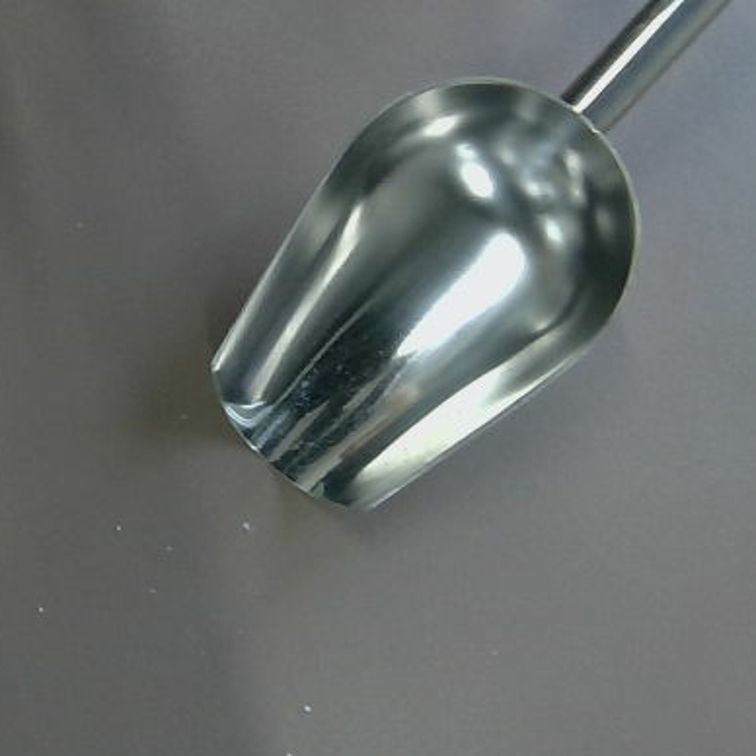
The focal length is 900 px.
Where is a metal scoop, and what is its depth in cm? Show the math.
Position in the image: (439, 297)
Opposite edges: (430, 90), (634, 253)
Apparent size = sqrt((634 - 430)^2 + (253 - 90)^2) = 261 px
Physical size: about 8.2 cm
Depth = focal length * physical size / apparent size = 900 * 8.2 / 261 = 28.3 cm
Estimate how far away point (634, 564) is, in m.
0.303
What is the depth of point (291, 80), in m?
0.323
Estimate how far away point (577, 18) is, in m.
0.322
